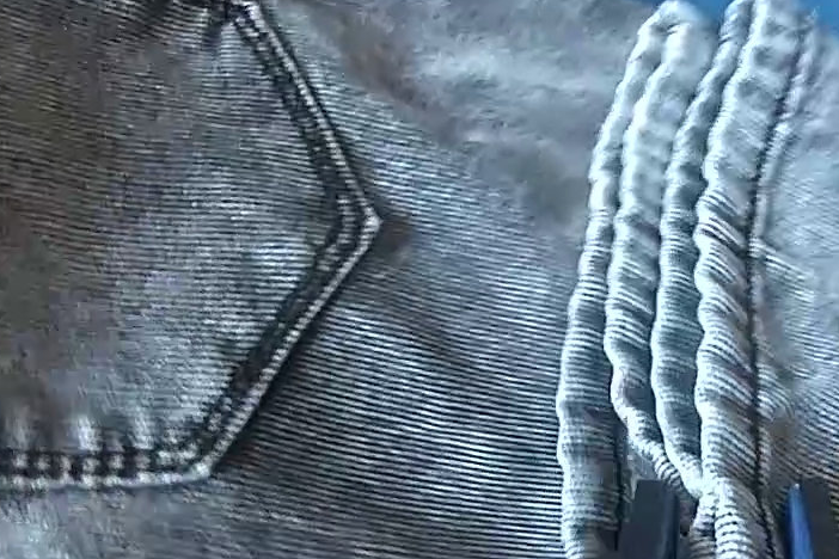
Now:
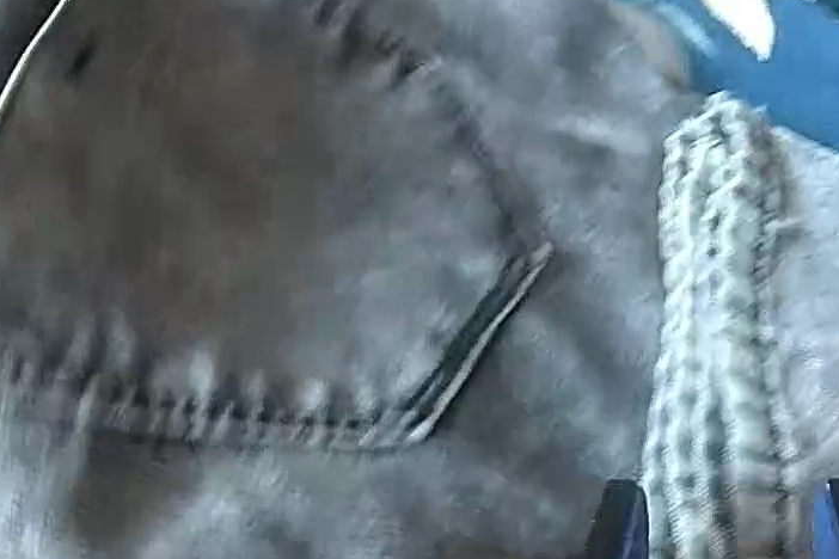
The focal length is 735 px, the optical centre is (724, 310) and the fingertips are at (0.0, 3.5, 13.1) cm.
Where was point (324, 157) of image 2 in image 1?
[108, 146]
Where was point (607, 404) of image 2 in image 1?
[463, 408]
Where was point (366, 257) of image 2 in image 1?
[150, 259]
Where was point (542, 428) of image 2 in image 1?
[368, 447]
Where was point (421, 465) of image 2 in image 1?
[203, 507]
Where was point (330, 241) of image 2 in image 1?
[109, 246]
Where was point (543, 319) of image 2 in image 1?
[370, 311]
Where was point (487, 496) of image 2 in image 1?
[284, 540]
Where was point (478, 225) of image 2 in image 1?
[286, 201]
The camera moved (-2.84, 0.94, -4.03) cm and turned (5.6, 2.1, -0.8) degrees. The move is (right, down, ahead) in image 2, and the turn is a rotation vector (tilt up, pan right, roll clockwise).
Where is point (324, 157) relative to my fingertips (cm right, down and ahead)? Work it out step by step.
Same point in image 1: (108, 146)
Lens distortion: too large to triangulate
Estimated depth ~ 12.7 cm
Right of the camera ~ -7.9 cm
Down from the camera ~ -3.0 cm
From the fingertips = (right, down, depth) - fingertips = (-7.9, -3.0, 12.7) - (0.0, 3.5, 13.1) = (-7.9, -6.5, -0.4) cm
Would the fingertips close on that exact spot? no
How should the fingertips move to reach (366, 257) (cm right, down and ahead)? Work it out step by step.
Same point in image 1: (150, 259)
Lens distortion: too large to triangulate
Estimated depth ~ 12.9 cm
Right of the camera ~ -6.9 cm
Down from the camera ~ -1.0 cm
From the fingertips = (right, down, depth) - fingertips = (-6.9, -1.0, 12.9) - (0.0, 3.5, 13.1) = (-6.9, -4.5, -0.2) cm
Would the fingertips close on that exact spot? no
